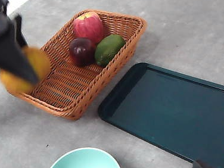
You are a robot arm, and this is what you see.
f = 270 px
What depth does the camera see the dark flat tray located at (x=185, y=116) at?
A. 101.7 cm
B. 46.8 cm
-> B. 46.8 cm
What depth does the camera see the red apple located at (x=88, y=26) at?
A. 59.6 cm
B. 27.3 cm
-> A. 59.6 cm
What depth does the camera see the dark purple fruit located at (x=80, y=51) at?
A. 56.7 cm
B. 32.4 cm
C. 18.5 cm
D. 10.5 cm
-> A. 56.7 cm
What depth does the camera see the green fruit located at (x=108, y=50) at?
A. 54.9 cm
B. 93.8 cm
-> A. 54.9 cm
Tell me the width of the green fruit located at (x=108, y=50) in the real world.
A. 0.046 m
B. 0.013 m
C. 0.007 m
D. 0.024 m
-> A. 0.046 m
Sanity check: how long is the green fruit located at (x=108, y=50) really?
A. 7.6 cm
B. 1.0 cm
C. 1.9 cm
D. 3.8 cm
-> A. 7.6 cm
